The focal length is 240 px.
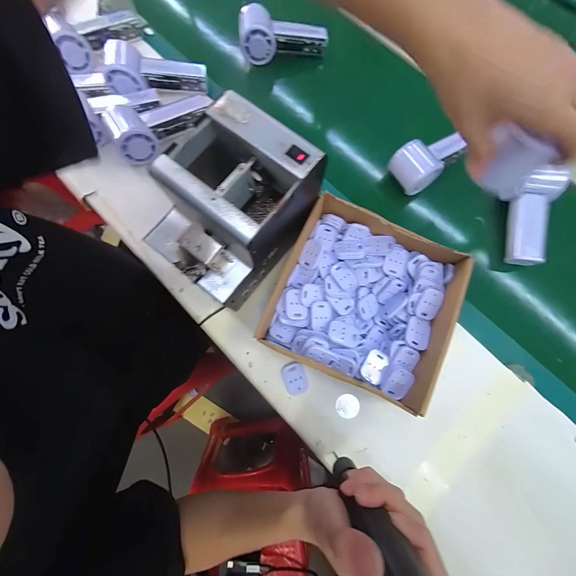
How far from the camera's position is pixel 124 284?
40.3cm

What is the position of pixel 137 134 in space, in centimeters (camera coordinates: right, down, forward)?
(-21.4, -21.8, 34.5)

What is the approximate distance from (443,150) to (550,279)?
1.791 ft

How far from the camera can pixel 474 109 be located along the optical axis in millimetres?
193

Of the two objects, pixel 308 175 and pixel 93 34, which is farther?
pixel 93 34

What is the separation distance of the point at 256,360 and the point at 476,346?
31.4 cm

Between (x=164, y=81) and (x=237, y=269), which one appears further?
(x=164, y=81)

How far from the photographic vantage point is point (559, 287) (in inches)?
24.36

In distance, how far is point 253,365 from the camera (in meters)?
0.33

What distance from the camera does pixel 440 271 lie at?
0.32 metres

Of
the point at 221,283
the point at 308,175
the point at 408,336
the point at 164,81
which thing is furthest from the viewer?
the point at 164,81

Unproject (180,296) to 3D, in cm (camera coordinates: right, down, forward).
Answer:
(-15.5, 1.2, 35.2)

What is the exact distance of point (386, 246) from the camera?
0.33 metres

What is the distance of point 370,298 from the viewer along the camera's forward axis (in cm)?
32.6

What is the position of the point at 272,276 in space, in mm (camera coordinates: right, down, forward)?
(-21, -17, 343)

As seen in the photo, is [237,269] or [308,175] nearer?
[308,175]

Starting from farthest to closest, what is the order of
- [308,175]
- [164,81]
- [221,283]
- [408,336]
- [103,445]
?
1. [164,81]
2. [103,445]
3. [408,336]
4. [221,283]
5. [308,175]

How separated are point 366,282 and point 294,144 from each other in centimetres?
18.9

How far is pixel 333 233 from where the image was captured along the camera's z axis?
0.34 meters

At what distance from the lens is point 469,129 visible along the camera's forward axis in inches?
8.26

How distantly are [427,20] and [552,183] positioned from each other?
14.17 inches

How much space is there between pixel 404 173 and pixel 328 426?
37.8 centimetres

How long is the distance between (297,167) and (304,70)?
1.340 feet
